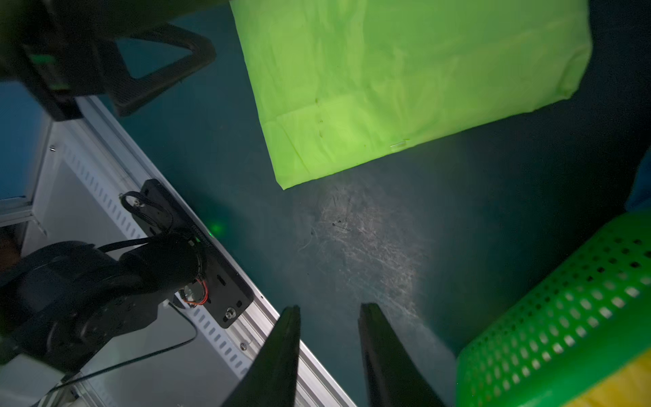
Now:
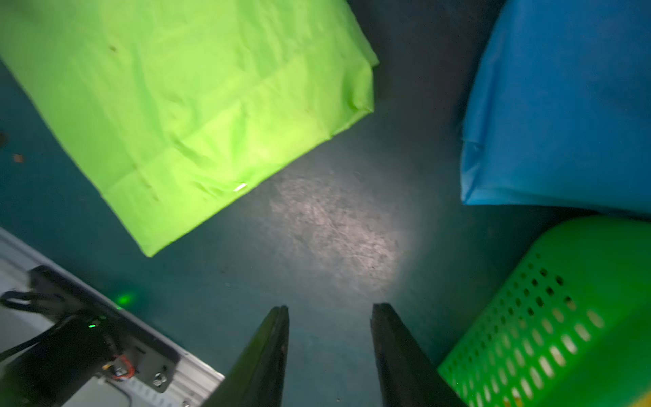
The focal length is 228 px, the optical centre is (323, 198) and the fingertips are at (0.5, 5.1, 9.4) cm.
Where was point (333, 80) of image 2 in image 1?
[561, 56]
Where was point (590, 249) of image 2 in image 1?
out of view
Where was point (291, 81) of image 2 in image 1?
[516, 50]
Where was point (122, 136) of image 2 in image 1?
[318, 71]
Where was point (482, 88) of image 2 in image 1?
out of view
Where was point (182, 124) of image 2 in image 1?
[381, 72]
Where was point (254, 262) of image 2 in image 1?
[372, 221]
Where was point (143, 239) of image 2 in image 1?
[286, 170]
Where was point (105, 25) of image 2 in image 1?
out of view
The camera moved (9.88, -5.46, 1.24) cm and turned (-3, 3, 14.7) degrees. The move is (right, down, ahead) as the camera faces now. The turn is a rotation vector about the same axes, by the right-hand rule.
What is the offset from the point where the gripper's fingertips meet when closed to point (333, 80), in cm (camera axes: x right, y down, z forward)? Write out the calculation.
In image 1: (561, 56)
Lens distortion: small
Corrected for the turn = (561, 56) rotated by (3, -3, -14.7) degrees = (502, -8)
Disparity in x = 502 − 333 = 169 px
Pixels from centre = 502 − 323 = 179 px
Depth = (focal length × move right − pixels from centre × move ahead) / disparity = (228 × 9.88 − 179 × 1.24) / 169 = (2252.64 − 221.96) / 169 = 2030.68 / 169 = 12.0 cm
Right of the camera ≈ 0.5 cm
Down from the camera ≈ -5.7 cm
From the fingertips = (right, down, depth) − fingertips = (0.5, -5.7, 12.0) − (0.5, 5.1, 9.4) = (0.0, -10.8, 2.6) cm
Between the fingers? no
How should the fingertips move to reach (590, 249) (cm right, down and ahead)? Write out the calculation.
In image 1: out of view, so can't triangulate
Estimated depth ≈ 11.1 cm
Right of the camera = (x − centre x) × depth / focal length = (590 − 323) × 11.1 / 228 = 13.0 cm
Down from the camera = (y − centre y) × depth / focal length = (249 − 198) × 11.1 / 228 = 2.5 cm
From the fingertips = (right, down, depth) − fingertips = (13.0, 2.5, 11.1) − (0.5, 5.1, 9.4) = (12.5, -2.6, 1.7) cm
Between the fingers? no
